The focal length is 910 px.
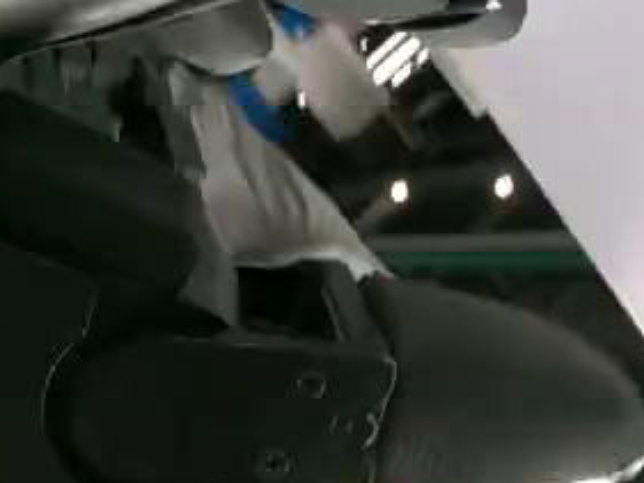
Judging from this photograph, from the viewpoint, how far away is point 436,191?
3.700 m

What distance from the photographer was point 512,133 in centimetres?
84.8

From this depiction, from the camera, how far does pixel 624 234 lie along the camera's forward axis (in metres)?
0.839

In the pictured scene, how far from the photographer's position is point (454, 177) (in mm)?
3637

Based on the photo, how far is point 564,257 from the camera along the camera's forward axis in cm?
270.5

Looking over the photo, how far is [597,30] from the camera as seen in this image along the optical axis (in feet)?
2.282

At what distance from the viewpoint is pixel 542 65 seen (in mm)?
763

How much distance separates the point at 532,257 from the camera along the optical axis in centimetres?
278.3
